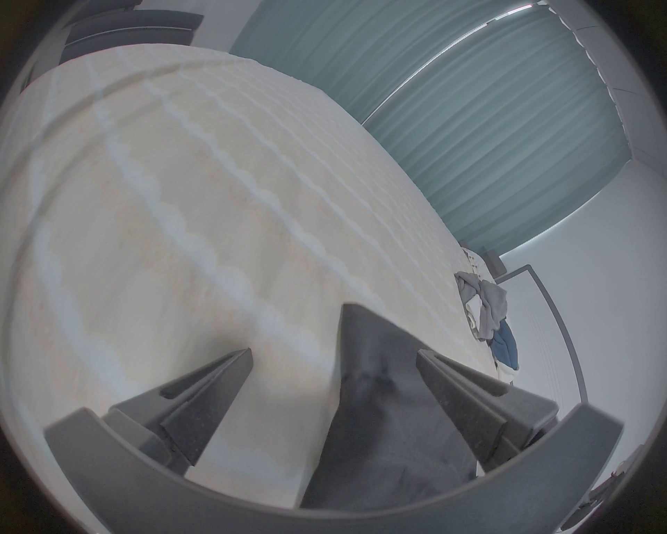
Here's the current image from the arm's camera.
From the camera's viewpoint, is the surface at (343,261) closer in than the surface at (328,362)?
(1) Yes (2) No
(2) No
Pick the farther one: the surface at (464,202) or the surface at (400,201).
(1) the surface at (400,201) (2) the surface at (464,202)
(2) the surface at (464,202)
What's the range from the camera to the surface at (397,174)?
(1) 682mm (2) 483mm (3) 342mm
(1) 682mm
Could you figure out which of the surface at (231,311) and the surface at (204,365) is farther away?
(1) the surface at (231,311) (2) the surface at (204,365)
(1) the surface at (231,311)
